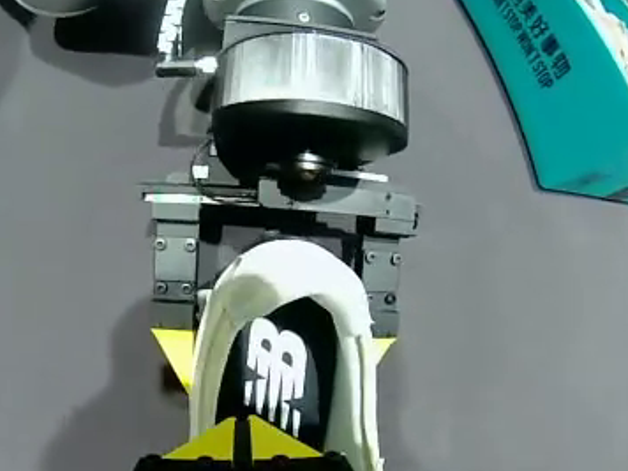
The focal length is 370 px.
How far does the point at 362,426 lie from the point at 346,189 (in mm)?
101

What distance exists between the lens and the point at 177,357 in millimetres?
157

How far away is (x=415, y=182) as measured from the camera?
277 mm

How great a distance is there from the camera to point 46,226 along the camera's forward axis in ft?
0.665

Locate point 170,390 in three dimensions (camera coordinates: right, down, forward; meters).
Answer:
(-0.084, 0.092, 0.197)

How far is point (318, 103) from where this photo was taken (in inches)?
3.88

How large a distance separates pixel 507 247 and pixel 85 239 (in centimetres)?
31.9

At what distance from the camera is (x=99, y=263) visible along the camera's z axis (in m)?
0.206

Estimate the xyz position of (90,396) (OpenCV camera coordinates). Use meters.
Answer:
(-0.134, 0.097, 0.182)

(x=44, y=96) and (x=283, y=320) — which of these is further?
(x=44, y=96)

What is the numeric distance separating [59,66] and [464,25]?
419mm

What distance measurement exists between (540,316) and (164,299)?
0.979 feet

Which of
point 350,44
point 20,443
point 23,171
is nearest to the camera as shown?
point 350,44

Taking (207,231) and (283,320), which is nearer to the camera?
(283,320)

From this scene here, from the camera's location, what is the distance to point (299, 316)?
0.183 metres

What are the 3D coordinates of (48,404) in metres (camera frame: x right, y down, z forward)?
(-0.164, 0.104, 0.172)

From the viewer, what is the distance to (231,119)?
106 millimetres

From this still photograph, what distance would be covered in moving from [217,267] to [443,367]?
171 millimetres

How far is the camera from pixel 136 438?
0.599 feet

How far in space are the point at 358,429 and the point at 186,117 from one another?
0.226m

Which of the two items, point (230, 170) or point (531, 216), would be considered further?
point (531, 216)

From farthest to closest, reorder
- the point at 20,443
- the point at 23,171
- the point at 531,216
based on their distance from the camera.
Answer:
the point at 531,216 > the point at 23,171 > the point at 20,443

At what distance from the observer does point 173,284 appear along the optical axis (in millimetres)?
162
